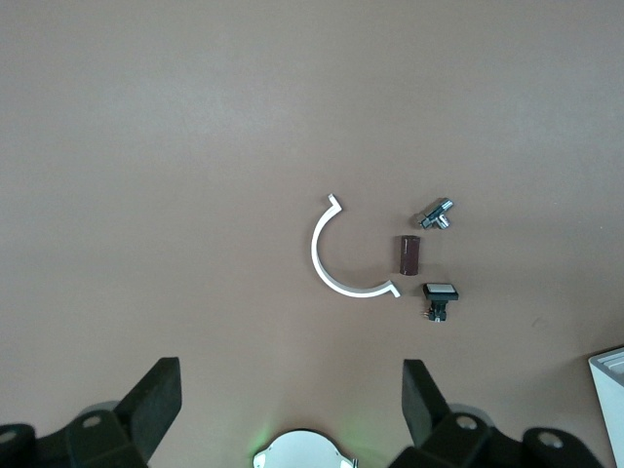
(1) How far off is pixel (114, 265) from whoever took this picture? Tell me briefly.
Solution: 65.5 cm, roughly.
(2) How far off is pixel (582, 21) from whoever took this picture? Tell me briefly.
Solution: 53.9 cm, roughly.
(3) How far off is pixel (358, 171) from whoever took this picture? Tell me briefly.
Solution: 60.0 cm, roughly.
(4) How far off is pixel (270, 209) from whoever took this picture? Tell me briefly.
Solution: 62.1 cm, roughly.
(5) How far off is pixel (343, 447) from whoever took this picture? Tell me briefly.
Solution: 71.4 cm, roughly.
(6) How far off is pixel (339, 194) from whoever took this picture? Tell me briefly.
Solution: 61.0 cm, roughly.
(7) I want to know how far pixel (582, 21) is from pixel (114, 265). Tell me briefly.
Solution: The distance is about 82.4 cm.
